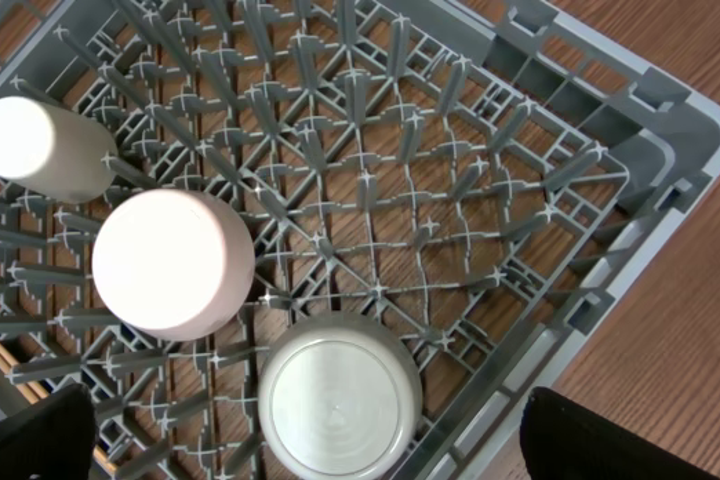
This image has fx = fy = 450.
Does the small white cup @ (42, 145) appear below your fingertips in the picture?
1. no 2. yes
1.
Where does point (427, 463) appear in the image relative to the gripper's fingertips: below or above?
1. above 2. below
2.
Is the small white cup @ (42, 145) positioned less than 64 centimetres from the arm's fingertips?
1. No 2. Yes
2.
